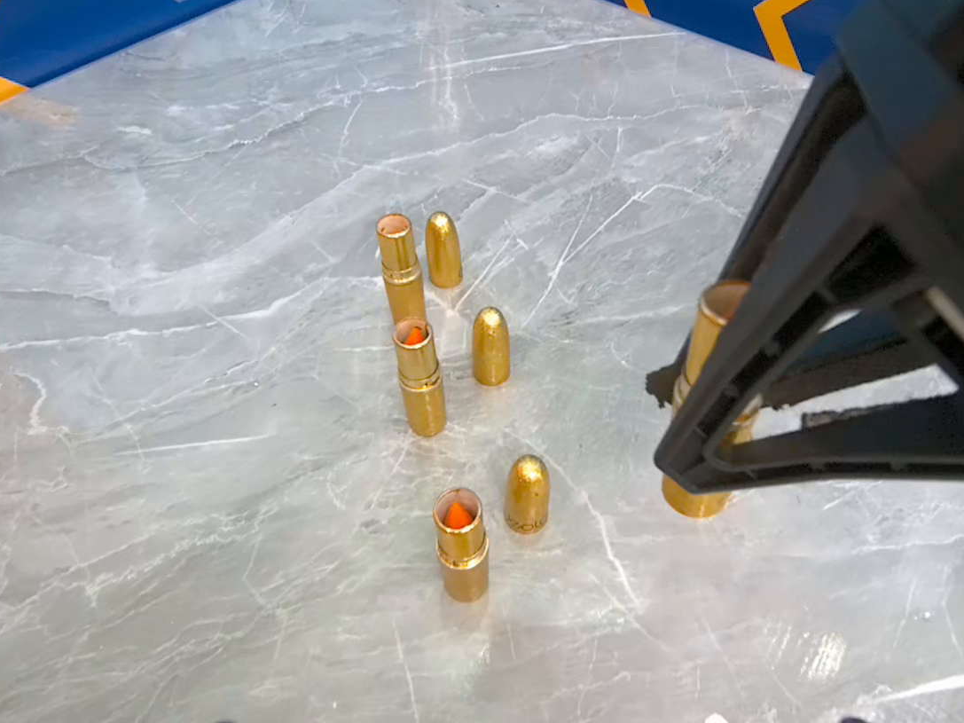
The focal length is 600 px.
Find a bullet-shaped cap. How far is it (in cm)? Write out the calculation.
Position in the image: (438, 234)
Edges: (439, 212), (447, 288)
Span in pixels = √((447 − 439)² + (288 − 212)²) = 76 px
Physical span ≈ 3.9 cm
Distance = focal length × physical span ÷ span in pixels = 600 × 3.9 ÷ 76 = 30.8 cm
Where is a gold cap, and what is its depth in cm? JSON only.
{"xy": [527, 478], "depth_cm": 23.4}
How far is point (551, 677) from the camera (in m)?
0.227
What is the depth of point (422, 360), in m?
0.244
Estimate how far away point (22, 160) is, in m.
0.389
